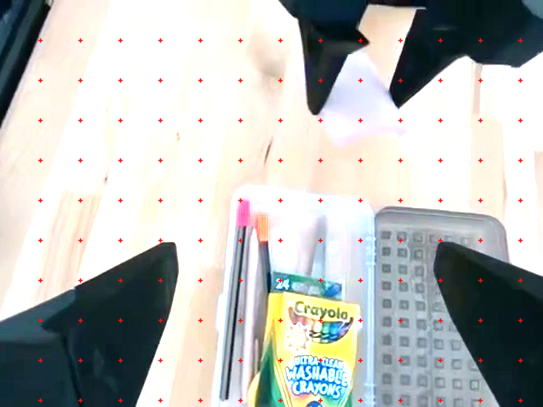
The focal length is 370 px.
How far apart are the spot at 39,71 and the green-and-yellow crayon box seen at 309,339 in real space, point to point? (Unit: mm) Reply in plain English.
The straight-line distance between the spot at 39,71 and the green-and-yellow crayon box seen at 309,339 is 333 millimeters.
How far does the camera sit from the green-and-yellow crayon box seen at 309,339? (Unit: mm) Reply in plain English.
From the viewpoint of this photo, the green-and-yellow crayon box seen at 309,339 is 278 millimeters away.
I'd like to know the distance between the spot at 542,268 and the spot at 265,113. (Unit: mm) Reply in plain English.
Measured in 3D, the distance from the spot at 542,268 to the spot at 265,113 is 368 millimeters.
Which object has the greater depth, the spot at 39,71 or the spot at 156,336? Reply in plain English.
Seen from the camera, of the spot at 39,71 and the spot at 156,336 the further one is the spot at 39,71.
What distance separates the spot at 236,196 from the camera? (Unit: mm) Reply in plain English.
The camera depth at the spot at 236,196 is 342 millimeters.
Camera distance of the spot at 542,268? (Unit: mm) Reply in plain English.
The camera depth at the spot at 542,268 is 421 millimeters.
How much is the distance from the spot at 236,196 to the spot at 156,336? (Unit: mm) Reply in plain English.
distance from the spot at 236,196 to the spot at 156,336 is roughly 246 millimeters
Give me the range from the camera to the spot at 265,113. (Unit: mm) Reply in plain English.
The spot at 265,113 sits 378 millimeters from the camera.
